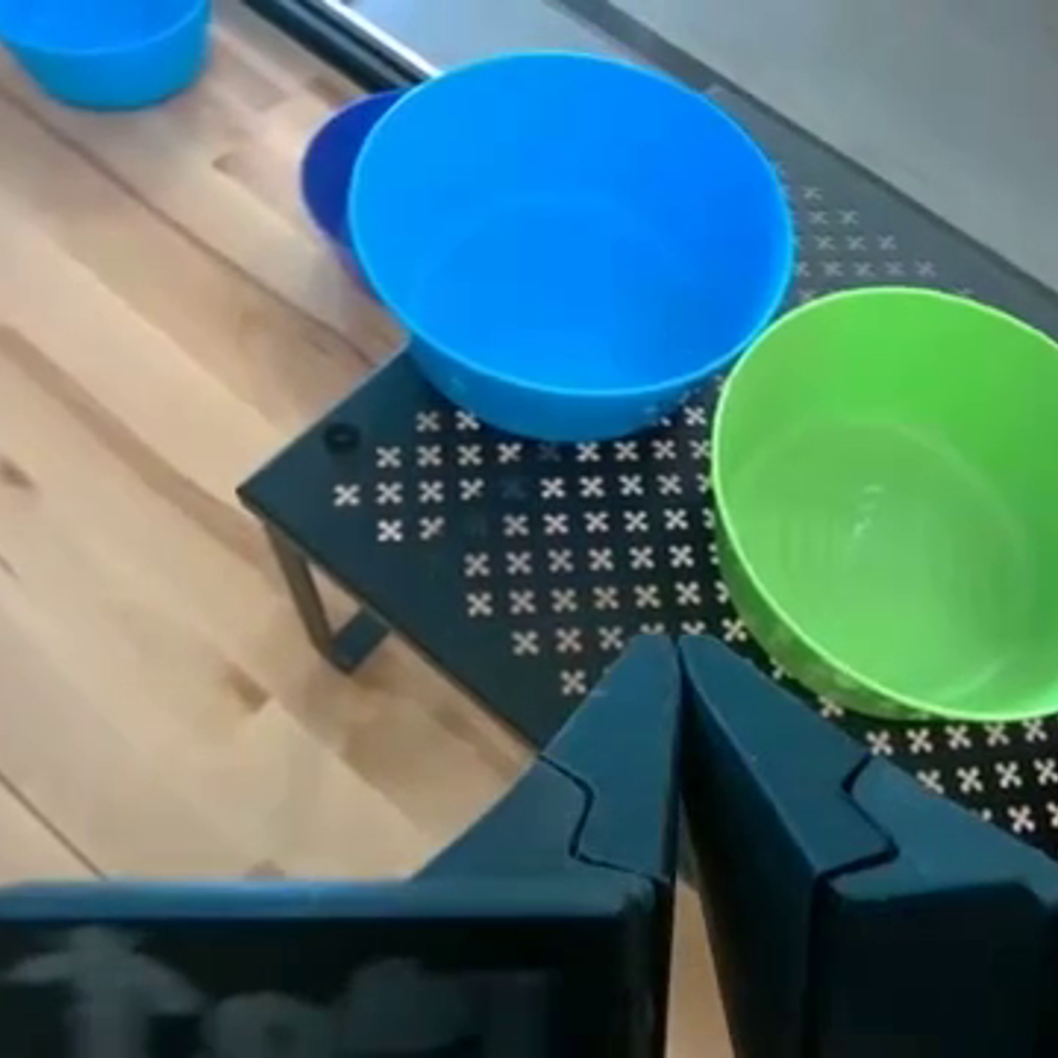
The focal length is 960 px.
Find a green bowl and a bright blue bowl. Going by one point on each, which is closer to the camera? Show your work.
Green bowl: pixel (947, 518), depth ≈ 28.3 cm
Bright blue bowl: pixel (113, 54), depth ≈ 46.8 cm
Compare the depths: 28.3 < 46.8
Closer to the camera: green bowl
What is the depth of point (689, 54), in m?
1.871
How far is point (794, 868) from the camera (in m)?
0.066
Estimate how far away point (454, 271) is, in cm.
29.2
